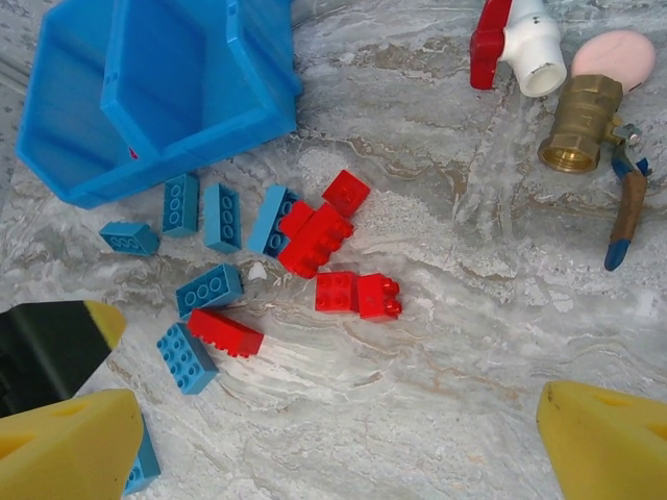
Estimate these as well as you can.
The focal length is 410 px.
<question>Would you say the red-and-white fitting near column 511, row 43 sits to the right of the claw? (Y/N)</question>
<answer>Y.</answer>
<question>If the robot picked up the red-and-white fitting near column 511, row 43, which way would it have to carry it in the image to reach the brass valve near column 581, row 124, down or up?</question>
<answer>Down.</answer>
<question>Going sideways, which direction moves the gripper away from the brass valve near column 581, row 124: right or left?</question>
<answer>Left.</answer>
